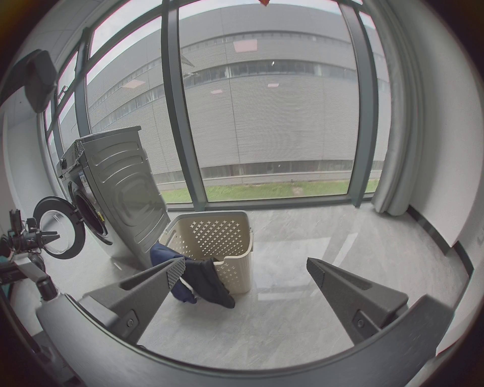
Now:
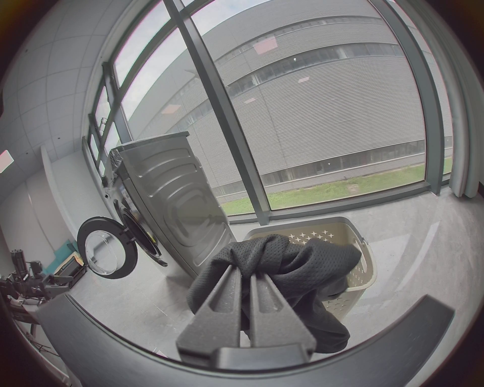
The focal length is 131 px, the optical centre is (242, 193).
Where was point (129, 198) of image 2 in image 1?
[86, 183]
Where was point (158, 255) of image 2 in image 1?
[105, 234]
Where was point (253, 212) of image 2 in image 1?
[191, 201]
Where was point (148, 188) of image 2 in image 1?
[102, 175]
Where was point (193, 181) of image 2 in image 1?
[139, 170]
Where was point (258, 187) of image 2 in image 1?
[196, 179]
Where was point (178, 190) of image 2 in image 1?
[125, 178]
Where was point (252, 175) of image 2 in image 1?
[191, 167]
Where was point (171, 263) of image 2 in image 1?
[116, 242]
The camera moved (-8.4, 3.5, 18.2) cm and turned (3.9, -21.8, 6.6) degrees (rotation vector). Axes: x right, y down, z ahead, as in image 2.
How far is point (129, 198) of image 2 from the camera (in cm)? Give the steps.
Same point in image 1: (86, 183)
Lens distortion: too large to triangulate
Estimated depth: about 37.4 cm
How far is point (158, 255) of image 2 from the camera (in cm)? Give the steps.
Same point in image 1: (105, 234)
Lens distortion: too large to triangulate
Estimated depth: about 56.8 cm
